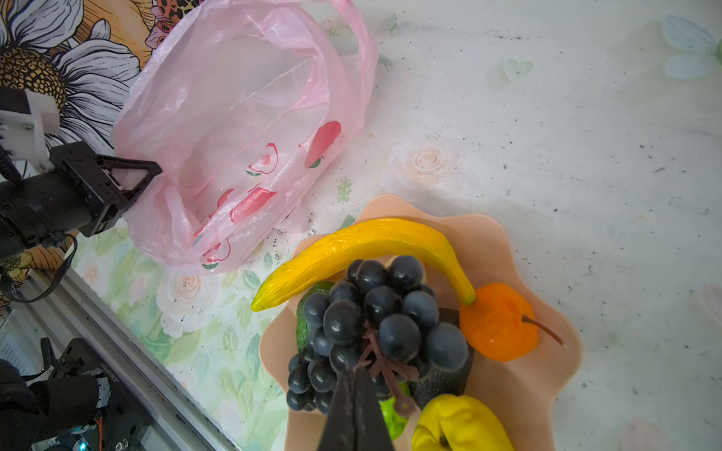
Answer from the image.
> Find which of pixel x=532, y=310 and pixel x=411, y=187 lies farther from the camera.
pixel x=411, y=187
> If I'm looking through this camera, how far away is pixel x=468, y=141, in centimetres?
31.0
> Taking depth into account, what's the distance between pixel x=155, y=101 and pixel x=411, y=187, in centimetres?
33.7
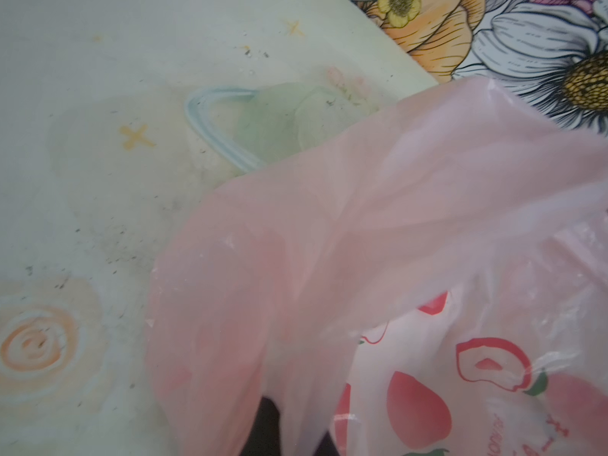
> Find which of pixel x=125, y=314 and pixel x=168, y=126 lies farther from the camera.
pixel x=168, y=126
> If I'm looking through this camera, how far away is pixel x=376, y=341, in centimetres?
20.3
> Taking depth into account, what's the distance between pixel x=129, y=412 and pixel x=0, y=383, in centimetres?
6.2
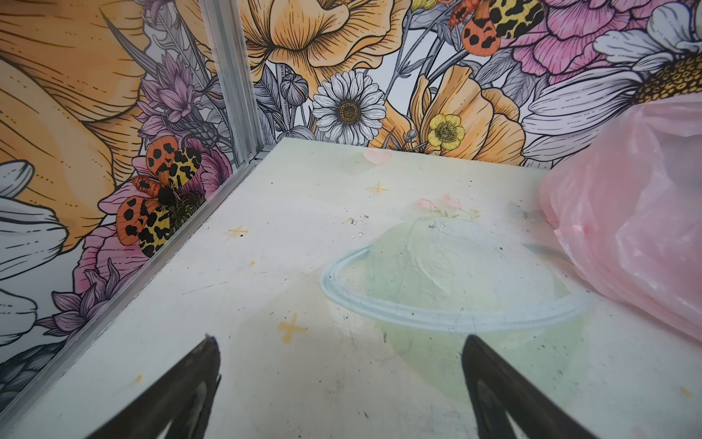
> Find which of pixel x=289, y=367 and pixel x=447, y=272 lies farther from the camera.
pixel x=447, y=272
> If I'm looking through this camera, how far away is pixel x=399, y=174, in centimetres?
38.0
> Taking depth into account, what's the distance between pixel x=529, y=281 and pixel x=399, y=174, in centimetres?
20.7
